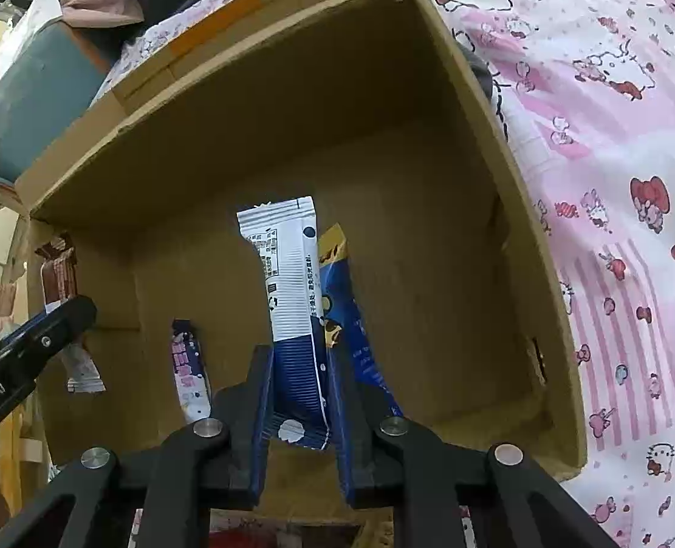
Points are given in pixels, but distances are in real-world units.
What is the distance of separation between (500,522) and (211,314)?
0.231 metres

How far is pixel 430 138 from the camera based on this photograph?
206 millimetres

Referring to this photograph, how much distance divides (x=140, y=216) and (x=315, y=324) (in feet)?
0.663

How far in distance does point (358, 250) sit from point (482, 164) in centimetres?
8.9

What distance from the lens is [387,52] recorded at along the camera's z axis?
5.92 inches

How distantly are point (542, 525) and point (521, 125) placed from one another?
225mm

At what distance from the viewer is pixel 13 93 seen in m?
0.403

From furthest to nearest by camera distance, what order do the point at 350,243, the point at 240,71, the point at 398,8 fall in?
the point at 350,243, the point at 240,71, the point at 398,8

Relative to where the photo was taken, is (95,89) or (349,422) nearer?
(349,422)

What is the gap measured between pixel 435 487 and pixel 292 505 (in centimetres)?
9.1

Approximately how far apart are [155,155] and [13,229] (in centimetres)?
282.1

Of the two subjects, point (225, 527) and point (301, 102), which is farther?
point (225, 527)

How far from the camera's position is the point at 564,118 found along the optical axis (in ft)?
0.629

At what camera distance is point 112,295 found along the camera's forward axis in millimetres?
260

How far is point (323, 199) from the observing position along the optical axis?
229mm

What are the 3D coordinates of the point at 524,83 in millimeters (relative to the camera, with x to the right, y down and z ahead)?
(133, -129, 213)

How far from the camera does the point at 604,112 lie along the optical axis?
0.586 feet

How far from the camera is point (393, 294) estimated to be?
206 mm

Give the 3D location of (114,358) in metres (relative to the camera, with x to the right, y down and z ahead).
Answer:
(-0.170, 0.068, 0.247)

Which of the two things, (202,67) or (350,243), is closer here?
(202,67)

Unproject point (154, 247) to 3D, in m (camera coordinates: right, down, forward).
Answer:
(-0.150, -0.021, 0.281)

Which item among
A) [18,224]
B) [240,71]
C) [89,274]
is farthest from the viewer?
[18,224]

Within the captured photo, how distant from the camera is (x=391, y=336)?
0.664 feet
